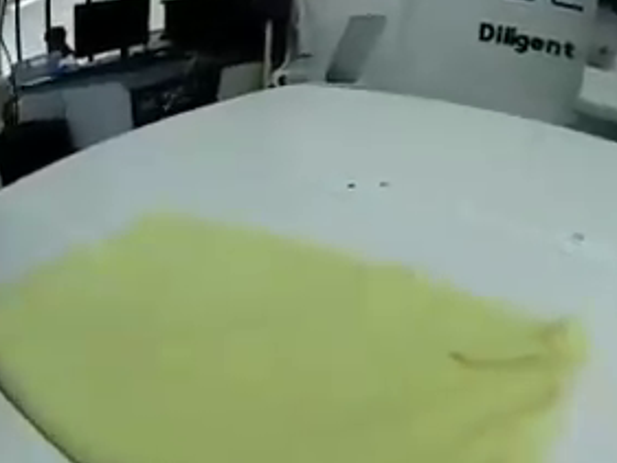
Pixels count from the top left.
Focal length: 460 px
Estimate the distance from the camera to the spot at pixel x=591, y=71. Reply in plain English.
About 62.0 in.
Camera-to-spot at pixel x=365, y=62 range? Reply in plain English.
Around 79.4 in.
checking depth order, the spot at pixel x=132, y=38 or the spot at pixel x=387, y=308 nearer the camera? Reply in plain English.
the spot at pixel x=387, y=308
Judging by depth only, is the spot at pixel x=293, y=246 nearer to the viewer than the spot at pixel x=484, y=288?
no
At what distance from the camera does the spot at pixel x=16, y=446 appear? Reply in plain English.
It's about 7.4 in away.
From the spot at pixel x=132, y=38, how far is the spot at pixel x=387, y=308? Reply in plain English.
About 121.2 in.
